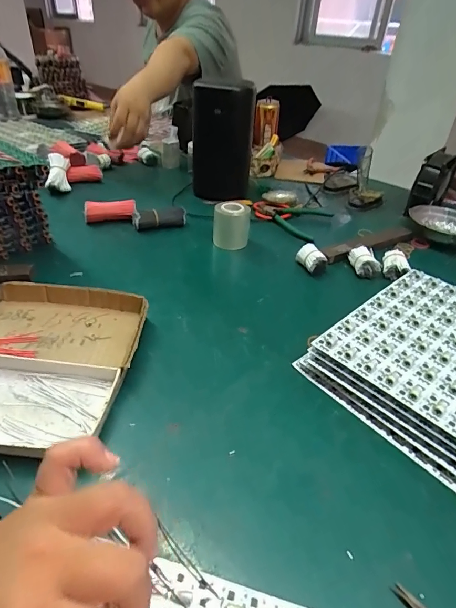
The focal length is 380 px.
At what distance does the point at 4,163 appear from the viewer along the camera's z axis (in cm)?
48.5

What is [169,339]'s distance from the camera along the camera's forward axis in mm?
448

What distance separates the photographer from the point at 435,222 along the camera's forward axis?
0.71 metres

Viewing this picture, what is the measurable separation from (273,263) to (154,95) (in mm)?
512

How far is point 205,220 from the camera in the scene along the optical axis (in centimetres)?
70.5

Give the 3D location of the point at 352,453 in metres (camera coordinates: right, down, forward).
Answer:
(0.110, 0.132, 0.334)

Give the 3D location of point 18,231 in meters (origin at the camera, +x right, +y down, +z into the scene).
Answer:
(-0.303, -0.105, 0.550)

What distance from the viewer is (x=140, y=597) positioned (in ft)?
0.56

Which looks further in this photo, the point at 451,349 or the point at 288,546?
the point at 451,349

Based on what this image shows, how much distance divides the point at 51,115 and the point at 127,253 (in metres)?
1.03

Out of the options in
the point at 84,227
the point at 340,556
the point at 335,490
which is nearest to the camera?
the point at 340,556

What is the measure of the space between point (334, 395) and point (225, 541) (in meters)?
0.18

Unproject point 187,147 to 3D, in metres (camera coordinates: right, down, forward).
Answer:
(-0.096, -0.370, 0.900)

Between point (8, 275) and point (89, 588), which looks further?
point (8, 275)

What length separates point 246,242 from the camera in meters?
0.62

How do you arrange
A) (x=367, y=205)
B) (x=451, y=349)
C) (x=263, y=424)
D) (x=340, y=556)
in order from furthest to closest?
(x=367, y=205) > (x=451, y=349) > (x=263, y=424) > (x=340, y=556)

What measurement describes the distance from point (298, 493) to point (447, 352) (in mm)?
214

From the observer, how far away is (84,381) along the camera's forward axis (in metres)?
0.38

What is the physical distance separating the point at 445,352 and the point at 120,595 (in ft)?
1.18

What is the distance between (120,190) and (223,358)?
518 millimetres

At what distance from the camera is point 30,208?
1.766 feet

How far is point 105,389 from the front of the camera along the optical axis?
0.37 m

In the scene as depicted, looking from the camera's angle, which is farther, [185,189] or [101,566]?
[185,189]
